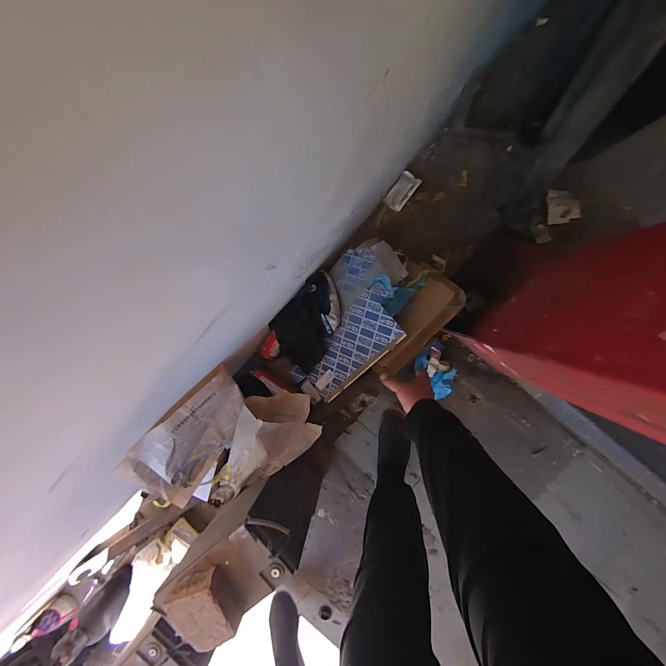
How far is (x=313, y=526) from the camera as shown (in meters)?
1.10

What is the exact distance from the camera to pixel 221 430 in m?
0.90

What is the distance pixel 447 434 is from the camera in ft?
1.56

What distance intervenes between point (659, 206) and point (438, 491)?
131.3 cm

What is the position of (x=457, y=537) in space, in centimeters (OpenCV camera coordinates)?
(13.6, 22.4, 33.5)

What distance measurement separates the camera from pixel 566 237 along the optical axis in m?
0.92

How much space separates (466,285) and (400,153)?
0.44 meters

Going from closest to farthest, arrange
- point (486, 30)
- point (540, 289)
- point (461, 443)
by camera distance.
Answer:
point (461, 443), point (540, 289), point (486, 30)

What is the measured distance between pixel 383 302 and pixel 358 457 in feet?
1.85

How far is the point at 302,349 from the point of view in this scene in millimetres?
974

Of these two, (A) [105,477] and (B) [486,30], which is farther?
(B) [486,30]

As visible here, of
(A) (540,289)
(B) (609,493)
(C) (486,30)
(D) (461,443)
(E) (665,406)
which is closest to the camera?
(E) (665,406)

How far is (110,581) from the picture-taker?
1.15 m

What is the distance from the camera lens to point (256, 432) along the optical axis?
83.8 cm

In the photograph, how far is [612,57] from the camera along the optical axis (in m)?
0.45

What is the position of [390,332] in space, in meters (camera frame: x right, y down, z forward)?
(0.158, -0.001, 0.838)

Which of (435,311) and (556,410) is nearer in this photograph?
(435,311)

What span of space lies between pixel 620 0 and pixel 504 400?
0.90m

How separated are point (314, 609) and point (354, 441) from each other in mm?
644

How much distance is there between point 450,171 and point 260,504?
1.15 m

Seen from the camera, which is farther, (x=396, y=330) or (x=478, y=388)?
(x=478, y=388)

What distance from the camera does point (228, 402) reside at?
2.896 feet

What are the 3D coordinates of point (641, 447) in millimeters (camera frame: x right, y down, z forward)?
(925, 345, 917)
